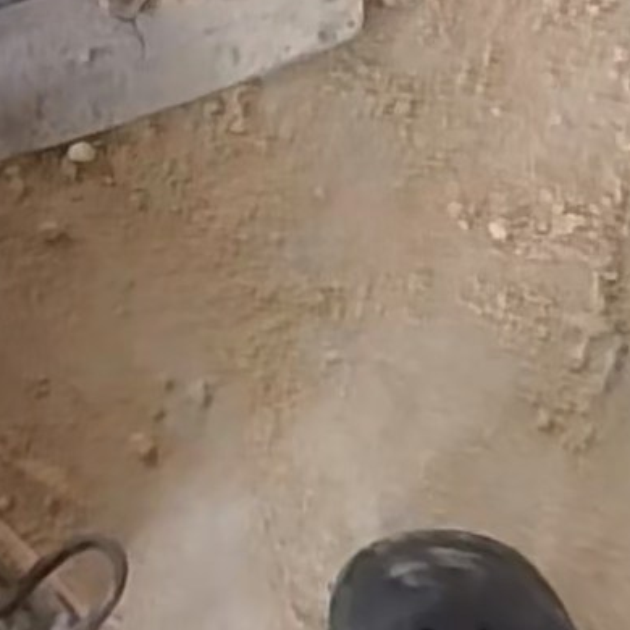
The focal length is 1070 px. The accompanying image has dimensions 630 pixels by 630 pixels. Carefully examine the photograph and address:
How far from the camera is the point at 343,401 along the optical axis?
561mm

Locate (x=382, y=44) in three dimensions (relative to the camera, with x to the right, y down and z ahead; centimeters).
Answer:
(3.4, -13.9, 55.1)

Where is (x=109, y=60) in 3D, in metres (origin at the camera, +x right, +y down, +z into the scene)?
(-0.107, -0.133, 0.544)

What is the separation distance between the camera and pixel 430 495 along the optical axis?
0.568m

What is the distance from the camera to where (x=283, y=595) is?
563mm

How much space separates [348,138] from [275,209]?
52 millimetres

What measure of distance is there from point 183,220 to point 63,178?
0.221 feet

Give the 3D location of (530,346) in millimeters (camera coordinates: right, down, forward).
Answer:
(108, 15, 570)

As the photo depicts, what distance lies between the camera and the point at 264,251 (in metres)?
0.555

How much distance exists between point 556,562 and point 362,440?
11.2cm

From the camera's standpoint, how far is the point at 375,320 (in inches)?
22.09

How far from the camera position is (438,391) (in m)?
0.564

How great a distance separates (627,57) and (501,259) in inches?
4.80

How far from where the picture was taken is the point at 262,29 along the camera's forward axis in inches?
21.38

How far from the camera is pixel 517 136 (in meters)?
0.566

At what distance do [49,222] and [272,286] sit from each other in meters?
0.123

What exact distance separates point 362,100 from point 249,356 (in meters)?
0.144

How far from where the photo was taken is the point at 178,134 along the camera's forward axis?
0.551m
